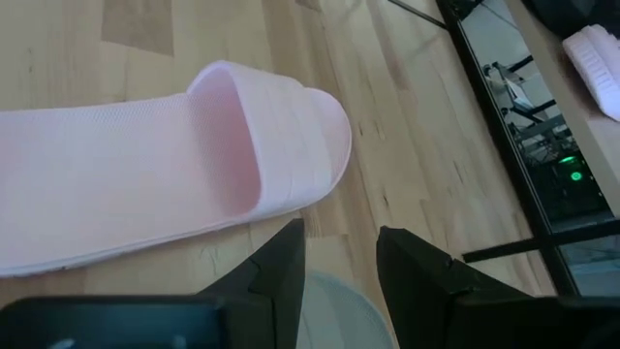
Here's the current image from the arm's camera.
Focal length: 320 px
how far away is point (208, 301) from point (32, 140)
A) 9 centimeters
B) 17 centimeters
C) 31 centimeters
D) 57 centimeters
B
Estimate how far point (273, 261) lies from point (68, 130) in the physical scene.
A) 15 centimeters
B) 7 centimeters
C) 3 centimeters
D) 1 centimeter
A
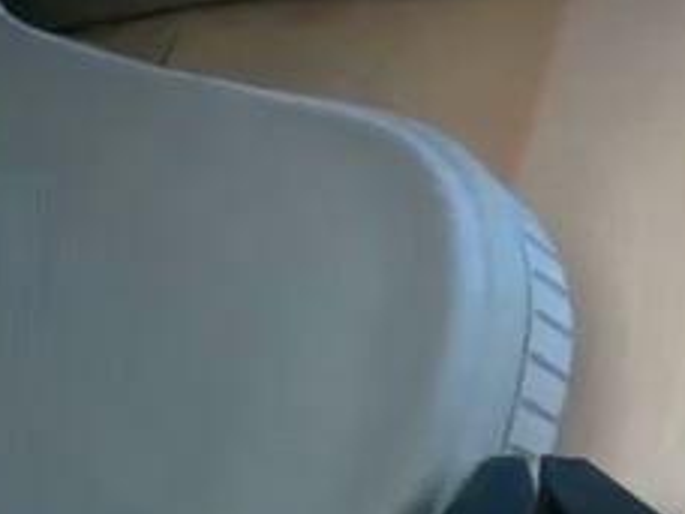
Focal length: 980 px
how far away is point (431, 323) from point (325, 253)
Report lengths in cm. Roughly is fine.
2 centimeters
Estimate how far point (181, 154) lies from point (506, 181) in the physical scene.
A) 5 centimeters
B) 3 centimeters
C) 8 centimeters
A
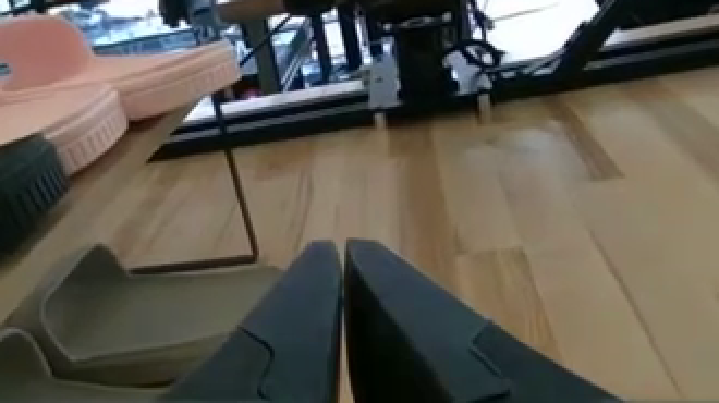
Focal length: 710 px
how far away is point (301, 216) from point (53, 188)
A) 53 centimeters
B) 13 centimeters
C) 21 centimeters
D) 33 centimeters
D
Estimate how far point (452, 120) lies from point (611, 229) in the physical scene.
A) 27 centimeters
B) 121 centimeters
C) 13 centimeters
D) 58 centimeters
A
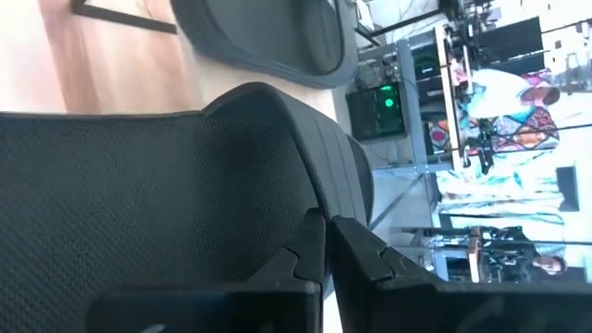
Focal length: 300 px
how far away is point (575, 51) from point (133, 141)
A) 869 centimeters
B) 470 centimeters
B
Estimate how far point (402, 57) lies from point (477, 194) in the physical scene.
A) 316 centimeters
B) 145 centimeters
A
